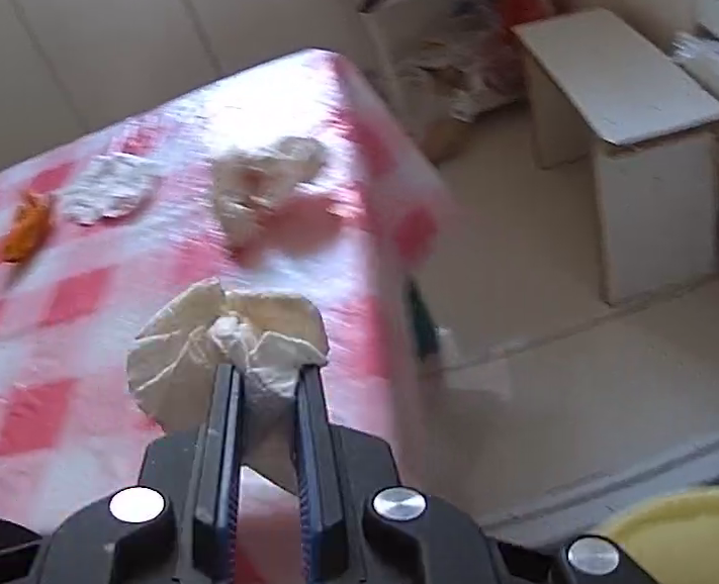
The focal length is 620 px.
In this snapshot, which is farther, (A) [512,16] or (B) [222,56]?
(B) [222,56]

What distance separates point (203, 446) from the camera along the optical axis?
0.097 m

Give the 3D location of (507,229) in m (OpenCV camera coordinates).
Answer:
(0.233, -0.094, 0.955)

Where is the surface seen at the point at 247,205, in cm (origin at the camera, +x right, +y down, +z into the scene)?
(-7.1, -5.5, 38.7)

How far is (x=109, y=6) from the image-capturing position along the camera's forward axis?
1.173 m

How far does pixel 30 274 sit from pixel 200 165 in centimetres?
17.0

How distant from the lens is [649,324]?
2.450 feet

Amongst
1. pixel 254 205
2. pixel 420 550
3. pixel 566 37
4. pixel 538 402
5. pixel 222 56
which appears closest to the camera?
pixel 420 550

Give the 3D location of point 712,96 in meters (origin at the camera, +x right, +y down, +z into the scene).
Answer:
(0.426, -0.215, 0.625)

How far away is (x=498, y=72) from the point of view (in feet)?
3.622

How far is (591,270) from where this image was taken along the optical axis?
0.843 meters

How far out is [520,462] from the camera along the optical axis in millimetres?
679

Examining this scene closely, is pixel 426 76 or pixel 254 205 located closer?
pixel 254 205

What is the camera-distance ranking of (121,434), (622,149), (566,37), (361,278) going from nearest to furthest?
(121,434), (361,278), (622,149), (566,37)

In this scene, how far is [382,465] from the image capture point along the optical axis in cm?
9.4

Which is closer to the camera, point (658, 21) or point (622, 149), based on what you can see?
point (622, 149)

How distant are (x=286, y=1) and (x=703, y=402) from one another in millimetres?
1082

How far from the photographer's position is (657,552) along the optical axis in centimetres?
35.8

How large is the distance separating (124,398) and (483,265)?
26.87 inches

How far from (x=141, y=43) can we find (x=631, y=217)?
1081 millimetres

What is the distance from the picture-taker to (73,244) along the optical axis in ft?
1.546

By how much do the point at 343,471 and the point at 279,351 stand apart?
4.3 cm

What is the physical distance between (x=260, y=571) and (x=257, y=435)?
0.508ft
